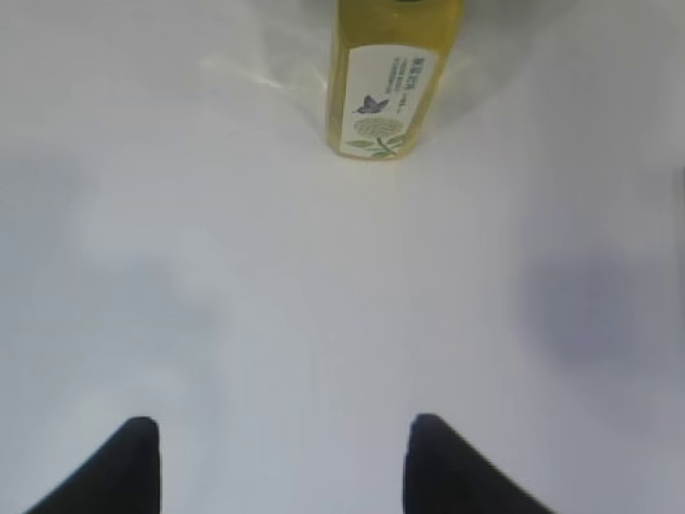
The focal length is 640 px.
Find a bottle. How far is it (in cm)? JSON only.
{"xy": [390, 80], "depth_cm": 33.5}
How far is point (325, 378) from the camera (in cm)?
39.7
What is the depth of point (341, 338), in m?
0.402
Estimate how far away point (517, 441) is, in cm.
38.3
